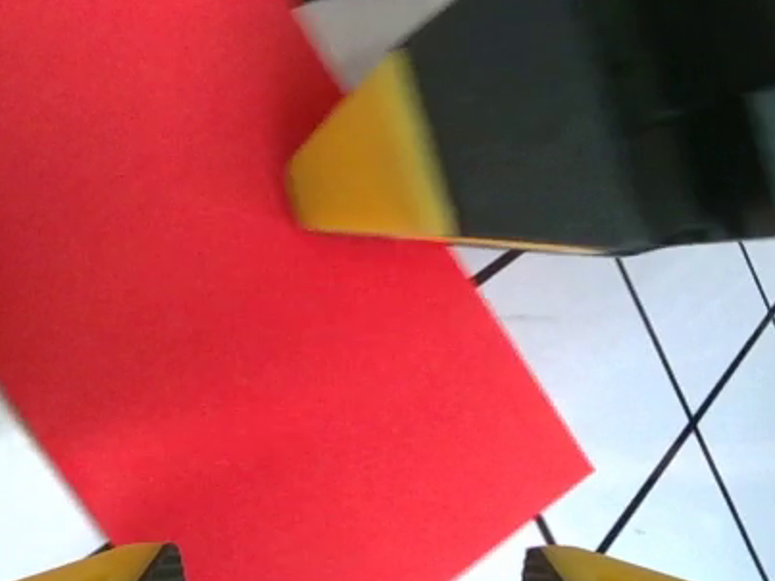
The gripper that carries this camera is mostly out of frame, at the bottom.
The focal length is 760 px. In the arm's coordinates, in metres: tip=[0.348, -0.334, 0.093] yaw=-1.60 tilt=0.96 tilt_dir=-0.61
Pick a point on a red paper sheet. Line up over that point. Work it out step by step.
Red paper sheet: pixel (35, 37)
Spot straight below the gripper: (103, 559)
Gap right in the picture ≈ -0.032 m
Gap up in the picture ≈ 0.100 m
Picture right, in the arm's axes = (cos(yaw), sin(yaw)) = (cos(-1.60), sin(-1.60)) = (-0.029, -1.000)
Picture up, in the arm's axes = (-sin(yaw), cos(yaw)) = (1.000, -0.029)
Move = gap right × picture right + gap up × picture up = -0.032 × (-0.029, -1.000) + 0.100 × (1.000, -0.029) = (0.101, 0.029) m
New position = tip + move = (0.348, -0.334) + (0.101, 0.029) = (0.449, -0.305) m
Length of the move = √(0.101² + 0.029²) = 0.105 m
Lined up before the move (within 0.02 m)? 0.105 ≥ 0.02, so no
